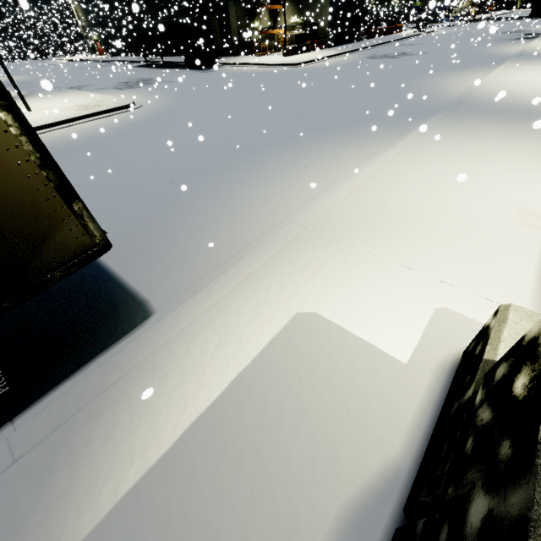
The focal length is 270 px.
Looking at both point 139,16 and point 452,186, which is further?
point 139,16

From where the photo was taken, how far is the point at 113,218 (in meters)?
6.66

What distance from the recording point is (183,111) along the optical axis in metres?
14.7

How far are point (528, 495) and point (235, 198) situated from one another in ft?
22.6

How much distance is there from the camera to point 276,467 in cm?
252

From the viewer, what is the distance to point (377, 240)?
4.91m

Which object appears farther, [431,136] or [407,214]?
[431,136]

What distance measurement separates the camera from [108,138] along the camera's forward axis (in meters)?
11.8

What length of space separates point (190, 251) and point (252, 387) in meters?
3.26

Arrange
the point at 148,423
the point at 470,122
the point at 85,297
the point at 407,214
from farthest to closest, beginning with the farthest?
1. the point at 470,122
2. the point at 407,214
3. the point at 85,297
4. the point at 148,423

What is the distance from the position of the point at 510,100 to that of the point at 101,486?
55.5 feet

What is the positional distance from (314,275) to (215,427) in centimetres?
253

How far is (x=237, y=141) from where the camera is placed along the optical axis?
10.4 meters

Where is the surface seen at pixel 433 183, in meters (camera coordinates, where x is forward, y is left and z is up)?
(6.38, -3.84, 2.06)

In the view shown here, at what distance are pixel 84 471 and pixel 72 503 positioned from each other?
0.23 meters

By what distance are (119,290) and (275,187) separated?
459 centimetres

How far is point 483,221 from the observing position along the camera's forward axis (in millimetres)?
5125

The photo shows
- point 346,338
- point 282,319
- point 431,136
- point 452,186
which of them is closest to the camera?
point 346,338

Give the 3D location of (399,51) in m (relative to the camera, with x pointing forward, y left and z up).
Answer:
(27.94, -13.31, 22.57)

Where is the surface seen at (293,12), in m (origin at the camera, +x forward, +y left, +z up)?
(33.44, -2.87, 31.92)

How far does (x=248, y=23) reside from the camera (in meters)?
32.8

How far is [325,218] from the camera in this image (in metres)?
5.56

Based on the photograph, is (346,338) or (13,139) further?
(346,338)
